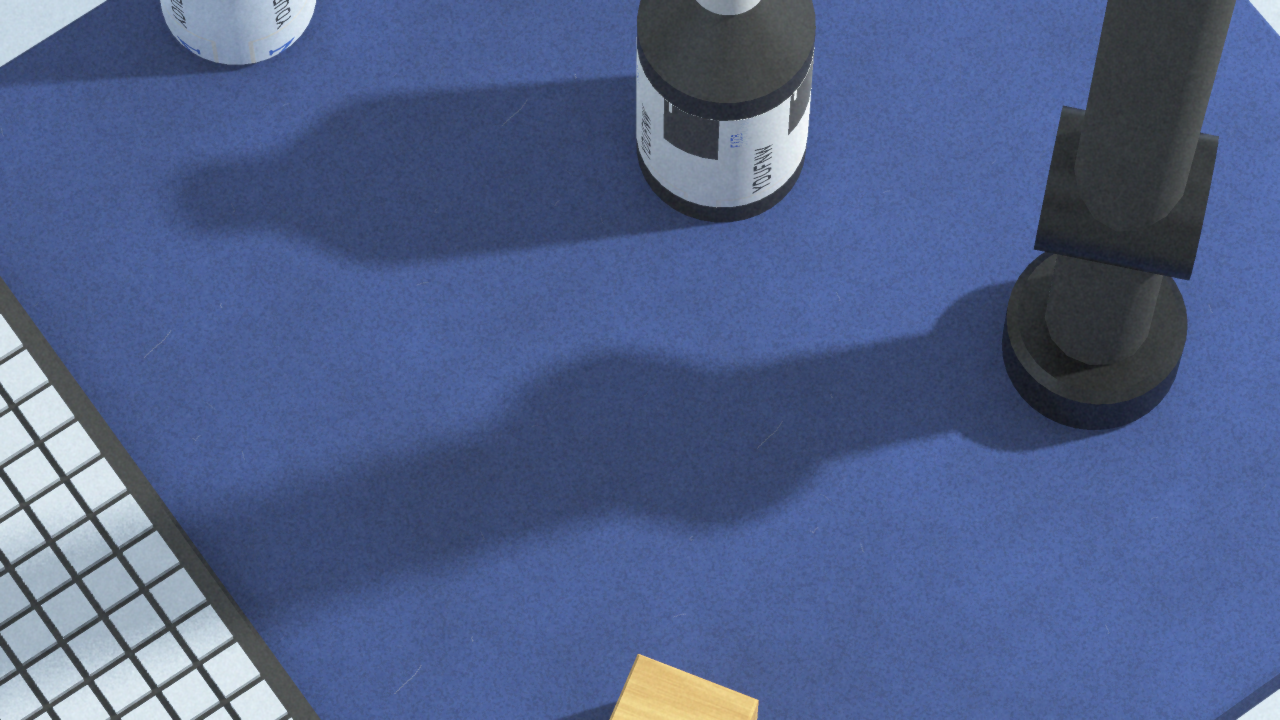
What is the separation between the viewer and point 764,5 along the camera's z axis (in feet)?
6.077

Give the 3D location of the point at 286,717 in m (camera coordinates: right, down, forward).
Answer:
(-0.137, 0.139, 1.871)

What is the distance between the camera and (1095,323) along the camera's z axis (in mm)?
1870

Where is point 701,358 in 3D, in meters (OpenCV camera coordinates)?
(0.025, -0.001, 1.946)

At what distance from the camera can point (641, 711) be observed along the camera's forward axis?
1.835 meters

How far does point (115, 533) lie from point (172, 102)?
19.8 cm

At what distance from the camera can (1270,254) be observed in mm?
1964

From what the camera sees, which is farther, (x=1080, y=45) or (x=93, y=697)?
(x=1080, y=45)

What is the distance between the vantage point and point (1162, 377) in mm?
1909

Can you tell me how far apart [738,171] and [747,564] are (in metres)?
0.157

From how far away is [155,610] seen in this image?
6.195 feet

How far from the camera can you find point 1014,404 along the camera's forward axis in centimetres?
193.8

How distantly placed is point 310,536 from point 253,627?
1.93 inches

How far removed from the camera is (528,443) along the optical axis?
76.03 inches

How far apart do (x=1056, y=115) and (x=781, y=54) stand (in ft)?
0.563

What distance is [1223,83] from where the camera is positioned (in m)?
1.995

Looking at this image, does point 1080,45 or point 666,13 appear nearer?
point 666,13

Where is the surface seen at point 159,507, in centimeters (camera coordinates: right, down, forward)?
(-19.0, 5.8, 190.5)

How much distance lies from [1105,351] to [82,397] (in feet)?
1.333

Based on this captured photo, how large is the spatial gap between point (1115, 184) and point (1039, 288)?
18.4 centimetres
